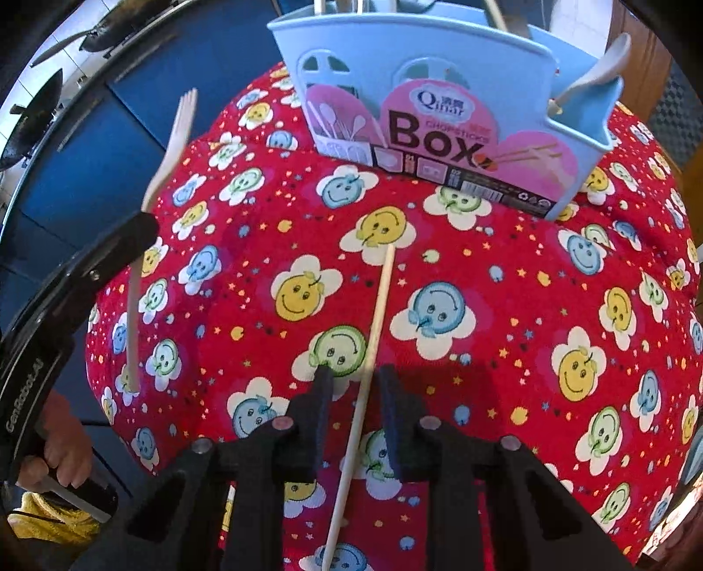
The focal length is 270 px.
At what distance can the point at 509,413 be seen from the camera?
0.11 metres

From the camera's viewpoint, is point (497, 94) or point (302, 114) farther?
point (302, 114)

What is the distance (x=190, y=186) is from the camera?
205 mm

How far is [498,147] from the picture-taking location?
0.347 feet

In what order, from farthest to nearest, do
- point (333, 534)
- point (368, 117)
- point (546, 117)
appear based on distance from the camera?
point (368, 117)
point (333, 534)
point (546, 117)

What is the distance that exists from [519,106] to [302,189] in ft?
0.47

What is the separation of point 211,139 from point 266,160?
0.411ft

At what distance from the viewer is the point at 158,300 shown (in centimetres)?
17.4

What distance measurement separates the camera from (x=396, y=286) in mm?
138

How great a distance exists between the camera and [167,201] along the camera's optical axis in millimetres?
206

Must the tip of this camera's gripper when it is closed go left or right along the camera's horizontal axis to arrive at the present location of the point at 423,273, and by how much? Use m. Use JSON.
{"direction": "right", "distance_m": 0.036}

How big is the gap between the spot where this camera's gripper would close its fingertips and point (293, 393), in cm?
3.3

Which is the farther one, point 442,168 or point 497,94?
point 442,168

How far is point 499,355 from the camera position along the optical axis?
116 millimetres

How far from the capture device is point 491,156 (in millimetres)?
115

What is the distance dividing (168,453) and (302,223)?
186mm

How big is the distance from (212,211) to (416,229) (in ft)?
0.51

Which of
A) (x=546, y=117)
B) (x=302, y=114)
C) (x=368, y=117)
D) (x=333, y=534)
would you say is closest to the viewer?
(x=546, y=117)

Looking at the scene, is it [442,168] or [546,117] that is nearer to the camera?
[546,117]

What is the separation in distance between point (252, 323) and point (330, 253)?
61 mm

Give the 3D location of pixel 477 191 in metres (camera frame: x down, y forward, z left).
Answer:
(-0.071, 0.145, -0.078)

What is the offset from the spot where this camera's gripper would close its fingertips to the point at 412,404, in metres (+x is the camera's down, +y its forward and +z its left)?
(0.000, -0.038, -0.021)

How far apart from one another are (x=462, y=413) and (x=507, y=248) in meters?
0.09

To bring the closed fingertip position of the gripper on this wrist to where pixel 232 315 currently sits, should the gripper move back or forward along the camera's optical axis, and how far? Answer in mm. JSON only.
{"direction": "forward", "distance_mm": 25}

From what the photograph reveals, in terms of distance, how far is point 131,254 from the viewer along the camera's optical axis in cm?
9.1

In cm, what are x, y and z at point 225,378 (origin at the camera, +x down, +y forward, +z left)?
(4.3, 14.3, 7.5)

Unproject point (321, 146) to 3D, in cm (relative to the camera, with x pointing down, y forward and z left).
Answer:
(-11.6, 17.3, 2.2)
